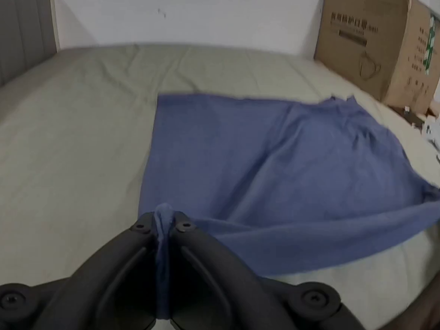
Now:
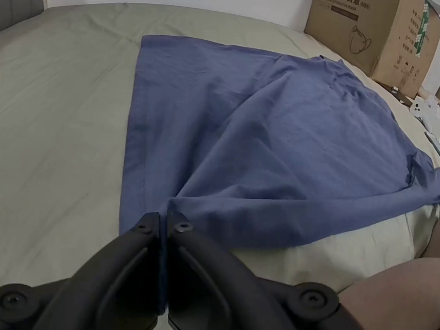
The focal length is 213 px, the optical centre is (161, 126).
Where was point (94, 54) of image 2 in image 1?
[112, 118]
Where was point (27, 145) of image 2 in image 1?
[60, 233]
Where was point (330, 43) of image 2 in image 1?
[341, 69]
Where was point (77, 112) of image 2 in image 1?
[103, 195]
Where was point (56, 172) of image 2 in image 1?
hidden
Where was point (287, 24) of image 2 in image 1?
[297, 53]
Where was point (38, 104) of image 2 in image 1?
[64, 184]
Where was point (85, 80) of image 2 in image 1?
[106, 155]
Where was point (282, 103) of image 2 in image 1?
[294, 169]
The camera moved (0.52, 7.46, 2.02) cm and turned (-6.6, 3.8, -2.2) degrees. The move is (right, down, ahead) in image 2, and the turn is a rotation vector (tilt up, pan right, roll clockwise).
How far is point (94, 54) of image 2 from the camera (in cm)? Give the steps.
Same point in image 1: (112, 118)
Lens distortion: too large to triangulate
Depth by eye ≈ 39.4 cm
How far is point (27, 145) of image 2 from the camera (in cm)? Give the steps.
Same point in image 1: (60, 233)
Lens distortion: too large to triangulate
Depth by eye ≈ 19.6 cm
